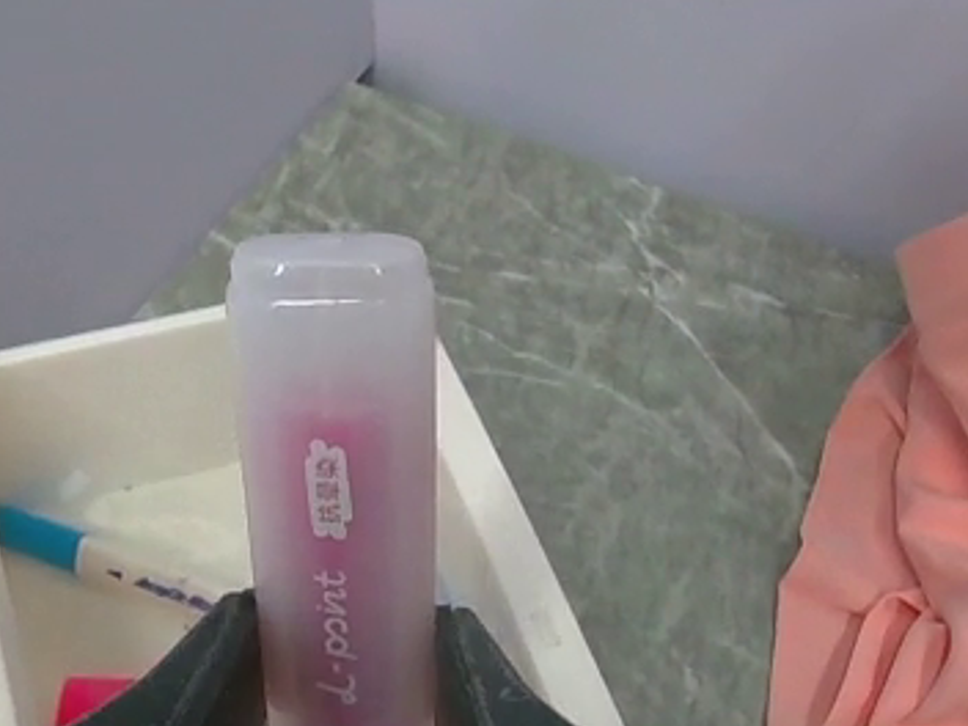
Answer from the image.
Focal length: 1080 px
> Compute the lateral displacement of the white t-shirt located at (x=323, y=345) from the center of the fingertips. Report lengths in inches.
I can't spot any white t-shirt.
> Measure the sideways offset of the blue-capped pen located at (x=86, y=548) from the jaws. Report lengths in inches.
Left 3.5 inches
